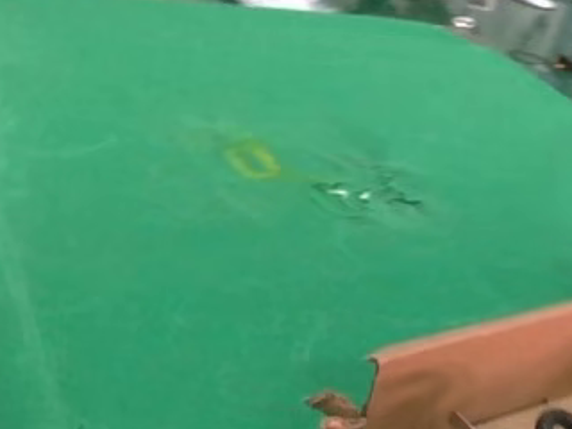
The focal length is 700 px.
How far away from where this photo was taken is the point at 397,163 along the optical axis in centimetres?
51.5

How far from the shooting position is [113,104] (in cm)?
48.9

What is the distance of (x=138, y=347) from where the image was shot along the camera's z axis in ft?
1.010

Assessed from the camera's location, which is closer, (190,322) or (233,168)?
(190,322)

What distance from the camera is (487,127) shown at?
618mm

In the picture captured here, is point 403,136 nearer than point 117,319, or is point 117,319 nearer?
point 117,319

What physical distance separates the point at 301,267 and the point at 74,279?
11.6cm

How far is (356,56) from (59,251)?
1.400ft

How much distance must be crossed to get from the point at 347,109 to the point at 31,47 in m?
0.242

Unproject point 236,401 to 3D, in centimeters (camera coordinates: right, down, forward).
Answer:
(-2.0, 7.7, 29.4)

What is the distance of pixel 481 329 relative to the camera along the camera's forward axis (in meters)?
0.278

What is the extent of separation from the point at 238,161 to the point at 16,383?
0.238 m

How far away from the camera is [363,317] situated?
358mm

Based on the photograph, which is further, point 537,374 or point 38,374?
point 537,374

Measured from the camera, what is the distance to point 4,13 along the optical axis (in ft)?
1.873

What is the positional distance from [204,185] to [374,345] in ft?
0.496

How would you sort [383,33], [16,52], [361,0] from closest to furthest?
[16,52], [383,33], [361,0]

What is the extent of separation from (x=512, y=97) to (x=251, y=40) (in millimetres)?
274

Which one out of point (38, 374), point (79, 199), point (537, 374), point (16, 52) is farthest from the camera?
point (16, 52)

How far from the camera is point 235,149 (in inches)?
18.73

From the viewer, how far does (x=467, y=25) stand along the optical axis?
13.852 feet

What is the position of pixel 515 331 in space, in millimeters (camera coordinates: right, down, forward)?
(97, 50, 288)

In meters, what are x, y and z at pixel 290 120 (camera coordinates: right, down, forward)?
(0.005, -0.071, 0.534)
